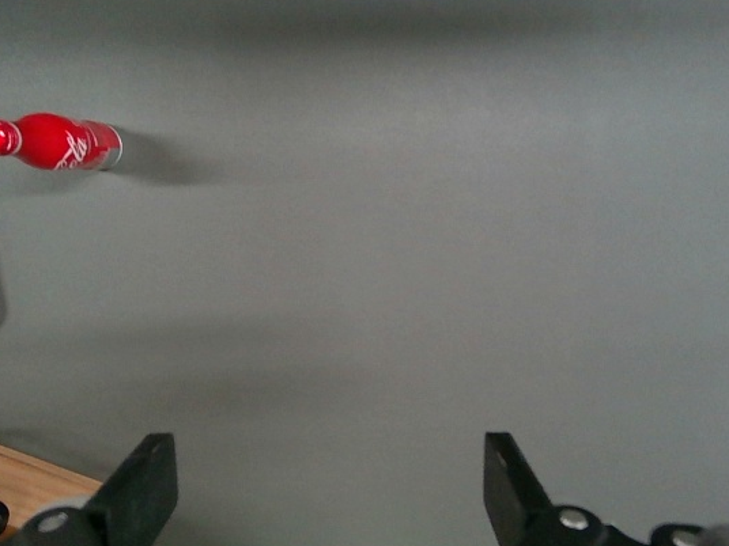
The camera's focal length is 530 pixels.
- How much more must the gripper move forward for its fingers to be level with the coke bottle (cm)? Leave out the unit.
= 30.8
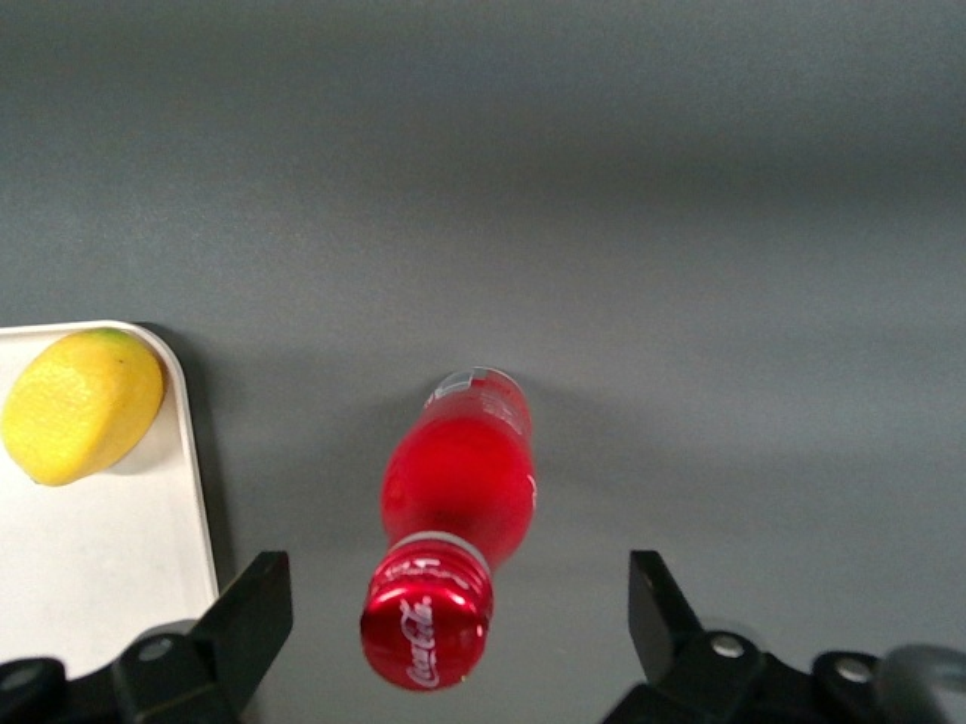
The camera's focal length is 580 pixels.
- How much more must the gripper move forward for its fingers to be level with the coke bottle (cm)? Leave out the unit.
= 1.3
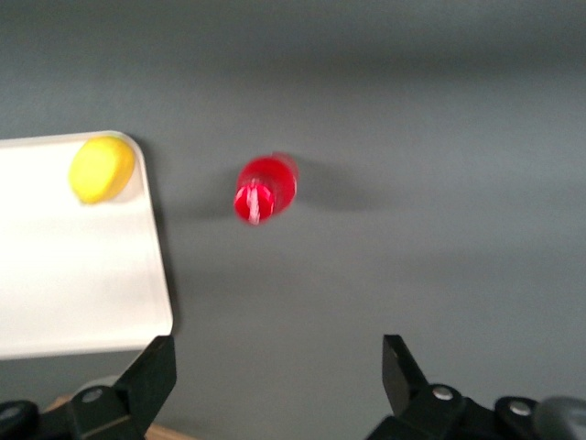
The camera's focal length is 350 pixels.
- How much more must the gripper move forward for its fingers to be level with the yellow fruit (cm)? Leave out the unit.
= 20.3
